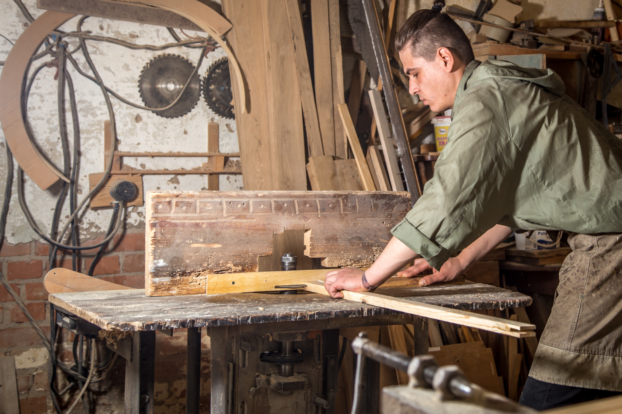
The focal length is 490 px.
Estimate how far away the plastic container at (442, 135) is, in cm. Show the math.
Opposite edges: (441, 115), (441, 151)
True span ≈ 20.7 cm
Span in the image = 151 − 115 = 36 px
Distance from the camera = focal length × true span ÷ span in the image = 490 × 20.7 ÷ 36 = 281.8 cm
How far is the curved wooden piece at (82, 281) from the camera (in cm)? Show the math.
Opposite edges: (48, 293), (131, 288)
True span ≈ 32.8 cm
Span in the image = √((131 − 48)² + (293 − 288)²) = 83 px
Distance from the camera = focal length × true span ÷ span in the image = 490 × 32.8 ÷ 83 = 193.6 cm
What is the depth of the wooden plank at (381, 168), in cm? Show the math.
Opposite edges: (372, 145), (386, 190)
True span ≈ 26.9 cm
Span in the image = √((386 − 372)² + (190 − 145)²) = 47 px
Distance from the camera = focal length × true span ÷ span in the image = 490 × 26.9 ÷ 47 = 280.4 cm
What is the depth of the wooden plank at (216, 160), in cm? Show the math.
Opposite edges: (216, 122), (216, 190)
True span ≈ 39.5 cm
Span in the image = 190 − 122 = 68 px
Distance from the camera = focal length × true span ÷ span in the image = 490 × 39.5 ÷ 68 = 284.6 cm
